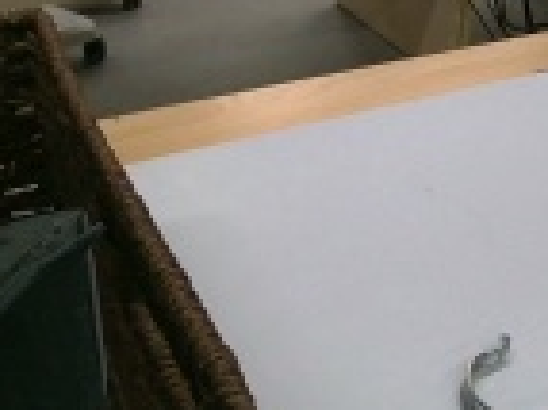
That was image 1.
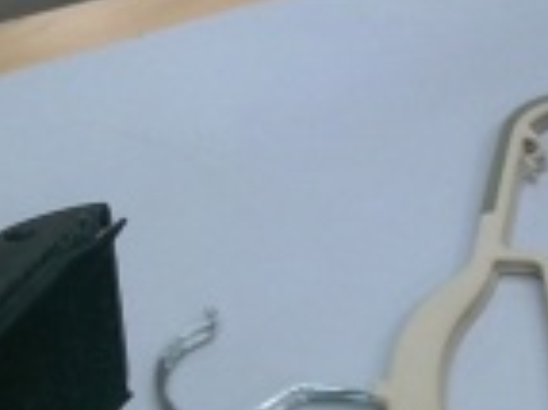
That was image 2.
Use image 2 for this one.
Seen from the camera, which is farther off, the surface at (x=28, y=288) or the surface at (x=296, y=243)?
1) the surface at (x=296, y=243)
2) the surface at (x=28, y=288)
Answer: 1)
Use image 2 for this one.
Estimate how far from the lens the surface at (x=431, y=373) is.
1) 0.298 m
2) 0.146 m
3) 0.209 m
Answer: 1)
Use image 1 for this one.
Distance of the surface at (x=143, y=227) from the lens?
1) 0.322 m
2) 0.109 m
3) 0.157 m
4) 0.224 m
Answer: 4)
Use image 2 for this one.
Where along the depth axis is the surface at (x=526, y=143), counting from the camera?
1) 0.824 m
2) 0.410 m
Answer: 2)
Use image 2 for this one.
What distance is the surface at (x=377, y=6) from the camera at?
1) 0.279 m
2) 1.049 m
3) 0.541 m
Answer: 3)
